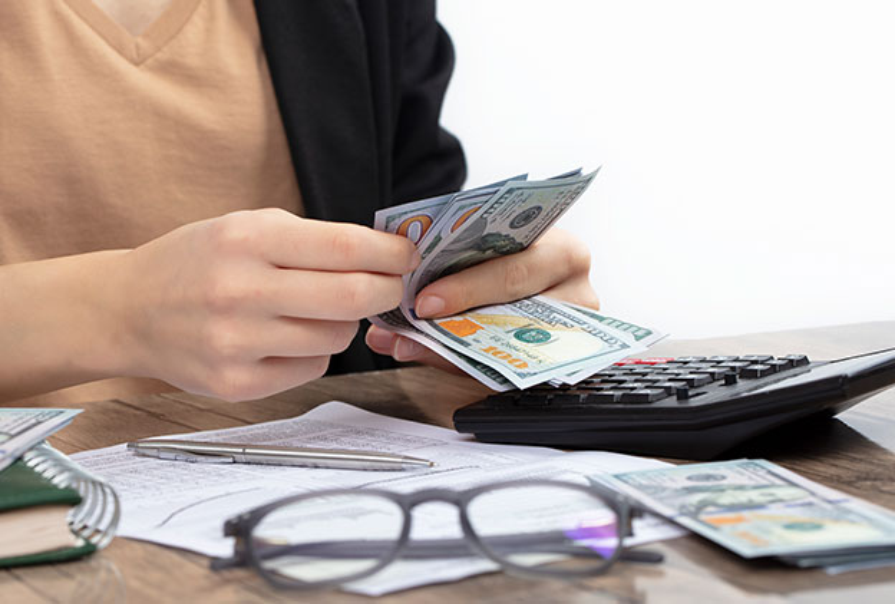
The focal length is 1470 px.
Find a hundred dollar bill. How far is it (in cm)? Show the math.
Pixel: (527, 339)
Opposite edges: (412, 322), (630, 347)
Size in pixels = √((630 − 412)² + (347 − 322)²) = 219 px
Actual size ≈ 10.6 cm
Depth = focal length × actual size / size in pixels = 1470 × 10.6 / 219 = 71.2 cm
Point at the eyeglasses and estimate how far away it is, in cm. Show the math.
Pixel: (387, 524)
Opposite edges: (224, 532), (641, 511)
Size in pixels = √((641 − 224)² + (532 − 511)²) = 418 px
Actual size ≈ 14.1 cm
Depth = focal length × actual size / size in pixels = 1470 × 14.1 / 418 = 49.6 cm
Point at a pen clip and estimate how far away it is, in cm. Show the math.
Pixel: (185, 456)
Opposite edges: (135, 451), (233, 461)
Size in pixels = √((233 − 135)² + (461 − 451)²) = 99 px
Actual size ≈ 4.3 cm
Depth = focal length × actual size / size in pixels = 1470 × 4.3 / 99 = 63.8 cm
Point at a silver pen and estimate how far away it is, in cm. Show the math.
Pixel: (271, 454)
Opposite edges: (128, 448), (432, 465)
Size in pixels = √((432 − 128)² + (465 − 448)²) = 304 px
Actual size ≈ 12.9 cm
Depth = focal length × actual size / size in pixels = 1470 × 12.9 / 304 = 62.4 cm
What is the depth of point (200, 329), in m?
0.64
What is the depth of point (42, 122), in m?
0.93
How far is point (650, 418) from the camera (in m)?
0.60
